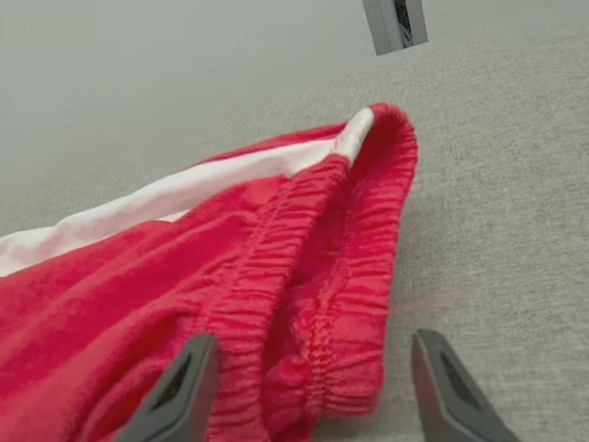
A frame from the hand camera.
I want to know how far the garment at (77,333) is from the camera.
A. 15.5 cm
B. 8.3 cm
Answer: A.
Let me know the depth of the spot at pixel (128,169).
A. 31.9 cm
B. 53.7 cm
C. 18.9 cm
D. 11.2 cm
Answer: A.
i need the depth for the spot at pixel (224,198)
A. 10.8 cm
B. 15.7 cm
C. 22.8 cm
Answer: B.
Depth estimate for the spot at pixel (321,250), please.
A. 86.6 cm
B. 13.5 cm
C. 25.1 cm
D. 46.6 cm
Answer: B.
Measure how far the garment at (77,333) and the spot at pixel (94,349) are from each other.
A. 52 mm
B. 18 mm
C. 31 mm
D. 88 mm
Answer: B.
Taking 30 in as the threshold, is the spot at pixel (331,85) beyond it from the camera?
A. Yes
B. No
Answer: B.
